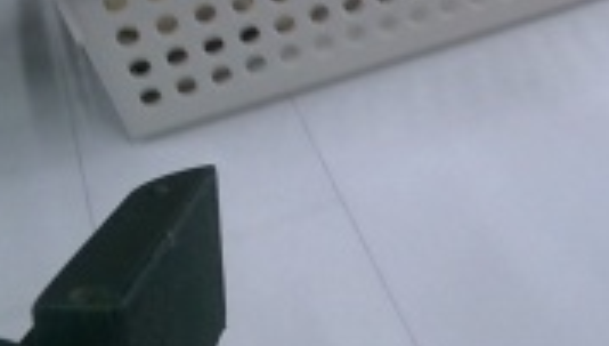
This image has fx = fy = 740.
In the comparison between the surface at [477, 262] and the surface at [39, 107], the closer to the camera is the surface at [477, 262].
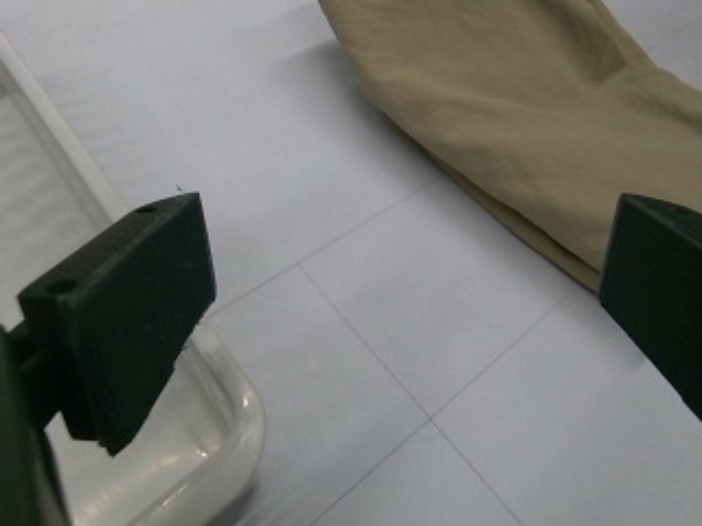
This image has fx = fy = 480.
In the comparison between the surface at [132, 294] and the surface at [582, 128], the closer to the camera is the surface at [132, 294].
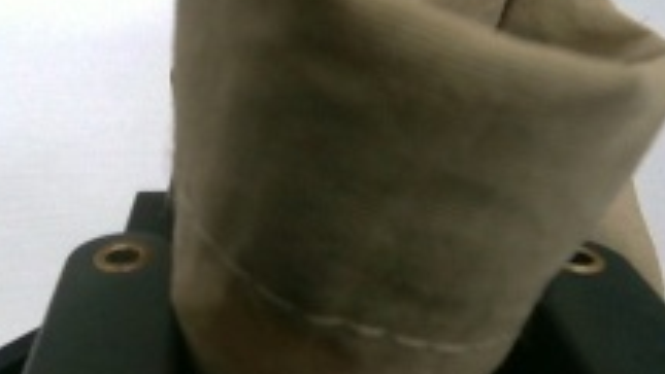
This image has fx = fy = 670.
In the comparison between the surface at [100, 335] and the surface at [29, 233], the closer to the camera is the surface at [100, 335].
